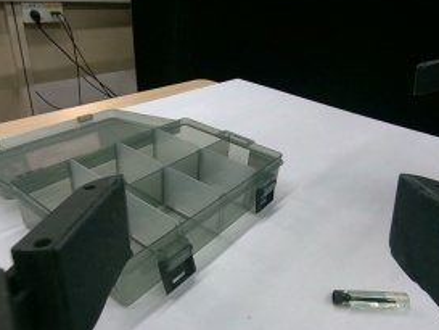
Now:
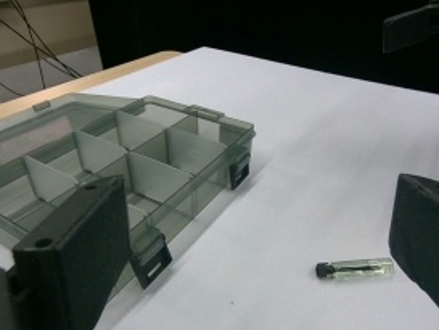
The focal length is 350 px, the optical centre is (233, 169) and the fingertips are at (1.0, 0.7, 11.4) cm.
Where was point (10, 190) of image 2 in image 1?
[56, 189]
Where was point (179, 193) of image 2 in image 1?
[206, 210]
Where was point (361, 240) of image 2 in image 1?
[378, 273]
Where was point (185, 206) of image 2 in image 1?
[211, 223]
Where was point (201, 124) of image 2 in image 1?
[232, 149]
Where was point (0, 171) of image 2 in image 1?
[47, 171]
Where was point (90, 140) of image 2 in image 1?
[130, 153]
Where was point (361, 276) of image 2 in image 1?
[377, 307]
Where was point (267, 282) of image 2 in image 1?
[284, 302]
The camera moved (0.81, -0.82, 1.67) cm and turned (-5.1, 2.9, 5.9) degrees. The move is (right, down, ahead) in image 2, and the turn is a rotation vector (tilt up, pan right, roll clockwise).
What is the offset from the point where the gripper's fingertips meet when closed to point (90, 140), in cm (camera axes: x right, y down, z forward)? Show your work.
Match in image 1: (130, 153)
Lens distortion: small
With the camera's turn undone = (130, 153) rotated by (5.1, -2.9, -5.9) degrees = (107, 133)
Shift in x = 107 − 90 = 17 px
Pixels from centre = 107 − 233 = -126 px
Depth = (focal length × move right − pixels from centre × move ahead) ÷ shift = (350 × 0.81 − (-126) × 1.67) ÷ 17 = (283.5 − (-210.42)) ÷ 17 = 493.92 ÷ 17 = 29.1 cm
Right of the camera = (x − centre x) × depth ÷ focal length = (90 − 233) × 29.1 ÷ 350 = -11.9 cm
Down from the camera = (y − centre y) × depth ÷ focal length = (140 − 169) × 29.1 ÷ 350 = -2.4 cm
Offset = (right, down, depth) − fingertips = (-11.9, -2.4, 29.1) − (1.0, 0.7, 11.4) = (-12.9, -3.1, 17.7) cm
Between the fingers? no
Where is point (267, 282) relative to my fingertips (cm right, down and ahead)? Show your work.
Match in image 1: (284, 302)
Lens distortion: small
With the camera's turn undone = (284, 302) rotated by (5.1, -2.9, -5.9) degrees = (276, 262)
Shift in y = 262 − 282 = -20 px
Pixels from centre = 262 − 169 = 93 px
Depth = (focal length × move down − pixels from centre × move ahead) ÷ shift = (350 × (-0.82) − 93 × 1.67) ÷ (-20) = (-287 − 155.31) ÷ (-20) = -442.31 ÷ (-20) = 22.1 cm
Right of the camera = (x − centre x) × depth ÷ focal length = (267 − 233) × 22.1 ÷ 350 = 2.1 cm
Down from the camera = (y − centre y) × depth ÷ focal length = (282 − 169) × 22.1 ÷ 350 = 7.1 cm
Offset = (right, down, depth) − fingertips = (2.1, 7.1, 22.1) − (1.0, 0.7, 11.4) = (1.1, 6.4, 10.7) cm
Between the fingers? no
